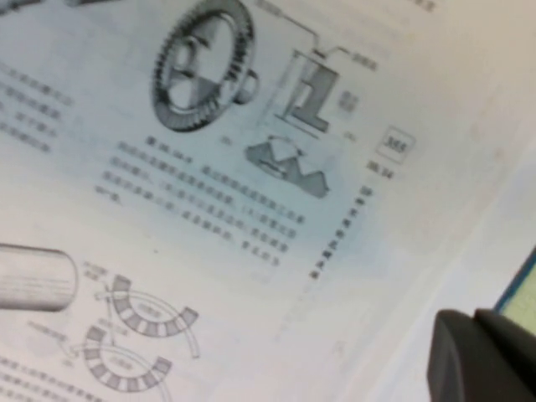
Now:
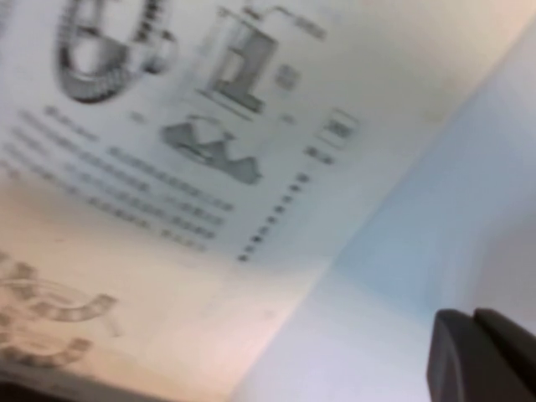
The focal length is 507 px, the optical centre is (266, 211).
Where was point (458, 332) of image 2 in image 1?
on the gripper
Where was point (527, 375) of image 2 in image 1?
on the gripper
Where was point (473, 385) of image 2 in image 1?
on the gripper
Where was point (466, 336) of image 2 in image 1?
on the gripper
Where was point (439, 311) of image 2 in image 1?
on the gripper
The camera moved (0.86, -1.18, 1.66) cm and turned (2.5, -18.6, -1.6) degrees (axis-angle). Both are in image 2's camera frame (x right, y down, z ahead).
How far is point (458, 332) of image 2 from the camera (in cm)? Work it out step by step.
In image 1: it moves with the camera, so can't triangulate
Depth by eye ≈ 10.3 cm
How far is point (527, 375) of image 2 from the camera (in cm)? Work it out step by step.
In image 1: it moves with the camera, so can't triangulate
Depth by eye ≈ 9.1 cm
